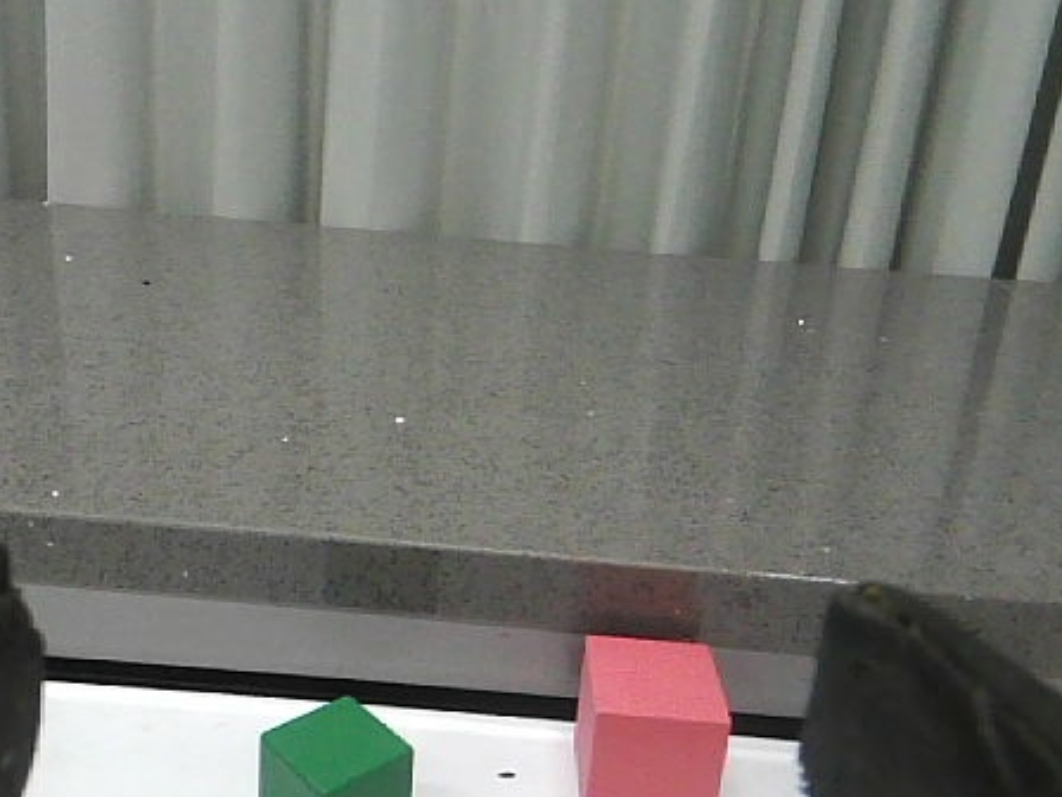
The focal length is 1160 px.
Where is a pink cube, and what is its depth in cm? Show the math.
Pixel: (653, 710)
Opposite edges: (578, 727), (727, 739)
Size in the image = sqrt((727 - 578)^2 + (739 - 727)^2) = 149 px
Actual size ≈ 6.6 cm
Distance = focal length * actual size / size in the image = 1160 * 6.6 / 149 = 51.4 cm
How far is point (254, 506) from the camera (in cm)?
59.3
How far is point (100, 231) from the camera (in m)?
1.099
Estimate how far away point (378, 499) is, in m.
0.612
